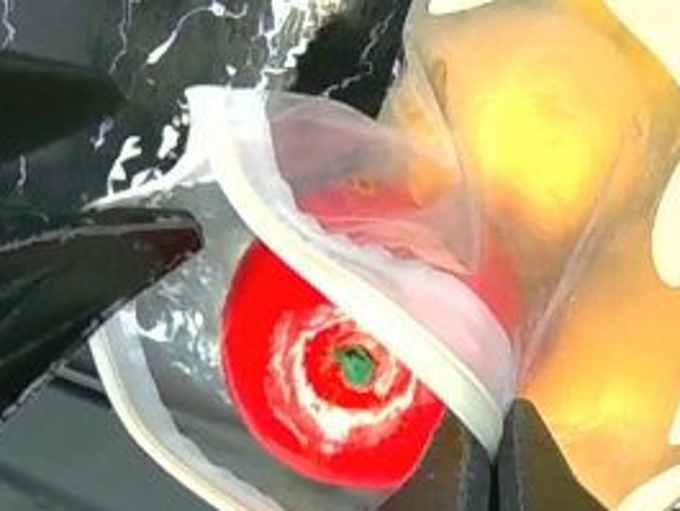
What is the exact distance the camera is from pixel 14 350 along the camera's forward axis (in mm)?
251

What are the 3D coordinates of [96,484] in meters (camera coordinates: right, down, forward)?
(-0.112, 0.107, 0.490)

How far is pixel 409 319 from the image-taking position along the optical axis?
5.35 inches

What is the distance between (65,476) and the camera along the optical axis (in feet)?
1.623

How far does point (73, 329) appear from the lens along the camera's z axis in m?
0.257

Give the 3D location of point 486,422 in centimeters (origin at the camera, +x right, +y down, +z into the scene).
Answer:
(1.9, 2.1, 12.8)

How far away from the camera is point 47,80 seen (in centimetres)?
28.0

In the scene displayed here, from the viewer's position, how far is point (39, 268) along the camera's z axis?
0.774 ft

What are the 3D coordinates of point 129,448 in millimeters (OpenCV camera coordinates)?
(-95, 89, 482)

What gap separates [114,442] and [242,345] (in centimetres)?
26.9

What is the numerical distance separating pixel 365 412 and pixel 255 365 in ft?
0.091

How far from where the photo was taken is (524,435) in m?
0.124

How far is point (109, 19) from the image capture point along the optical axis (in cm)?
45.1

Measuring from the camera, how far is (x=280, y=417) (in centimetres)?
23.3
